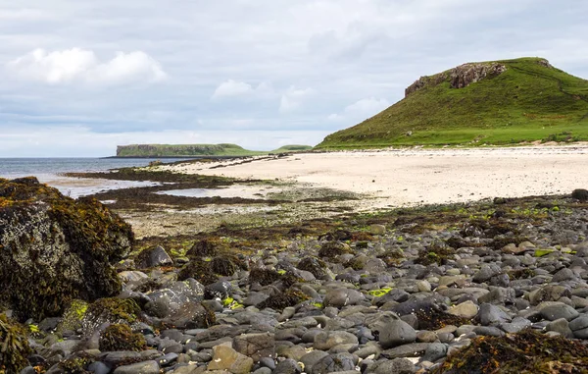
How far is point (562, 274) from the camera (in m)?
7.340
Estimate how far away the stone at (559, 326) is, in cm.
483.6
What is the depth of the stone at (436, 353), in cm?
460.9
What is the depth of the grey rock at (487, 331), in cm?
504.1
